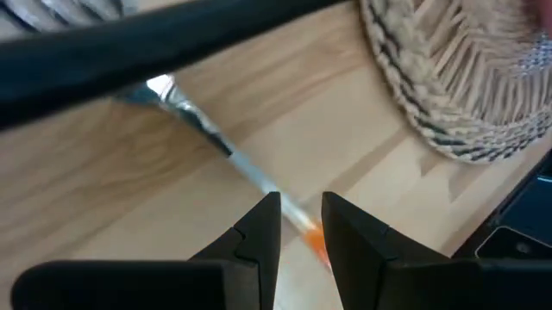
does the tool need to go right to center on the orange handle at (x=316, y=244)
Yes
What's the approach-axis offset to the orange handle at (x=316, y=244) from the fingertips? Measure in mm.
Approx. 31 mm.
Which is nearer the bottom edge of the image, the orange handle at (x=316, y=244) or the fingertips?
The orange handle at (x=316, y=244).
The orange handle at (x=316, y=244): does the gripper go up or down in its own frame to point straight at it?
Down.
